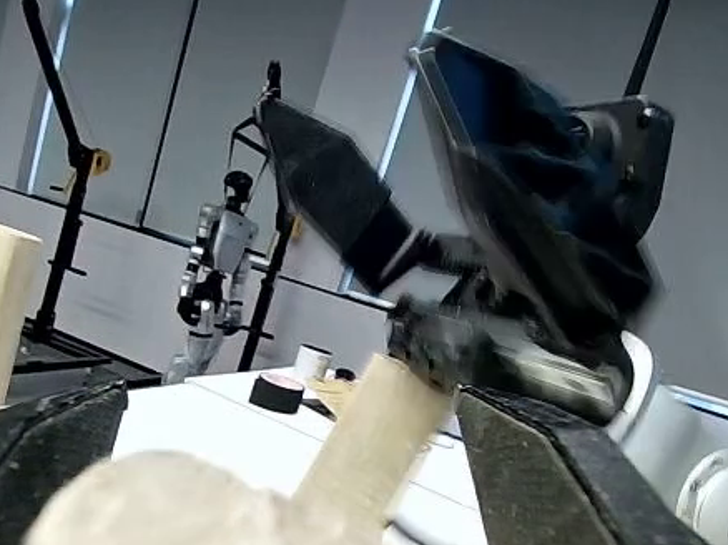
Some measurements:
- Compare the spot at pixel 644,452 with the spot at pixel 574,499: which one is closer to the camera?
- The spot at pixel 574,499.
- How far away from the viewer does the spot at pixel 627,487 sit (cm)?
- 6.3 centimetres.
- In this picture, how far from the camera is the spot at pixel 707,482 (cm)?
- 18.5 centimetres.
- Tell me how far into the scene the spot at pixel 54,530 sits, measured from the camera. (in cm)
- 5.8 centimetres.
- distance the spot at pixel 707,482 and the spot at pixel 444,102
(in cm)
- 16.2 centimetres.
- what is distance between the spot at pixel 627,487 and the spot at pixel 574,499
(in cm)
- 0.6 centimetres.
